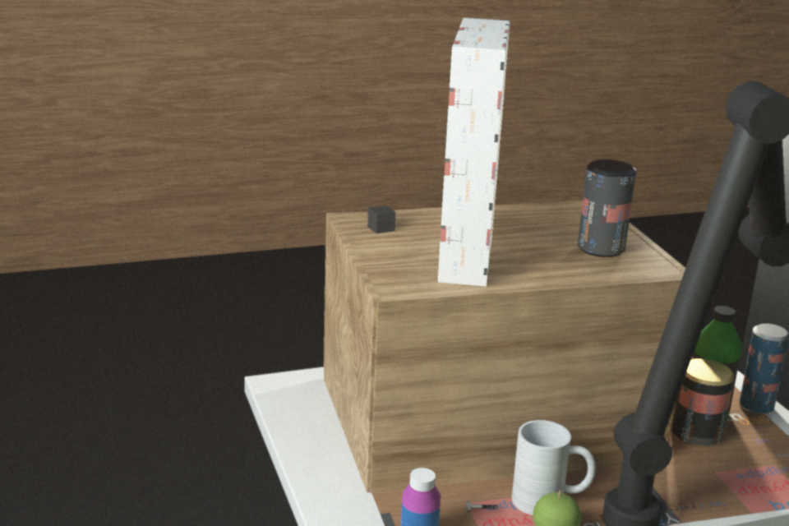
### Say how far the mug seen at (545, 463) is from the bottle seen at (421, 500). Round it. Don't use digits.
eighteen centimetres

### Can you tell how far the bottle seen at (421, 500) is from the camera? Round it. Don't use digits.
one hundred twenty-eight centimetres

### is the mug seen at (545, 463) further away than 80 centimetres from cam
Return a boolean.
true

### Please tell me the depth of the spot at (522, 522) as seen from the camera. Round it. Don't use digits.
one hundred thirty-seven centimetres

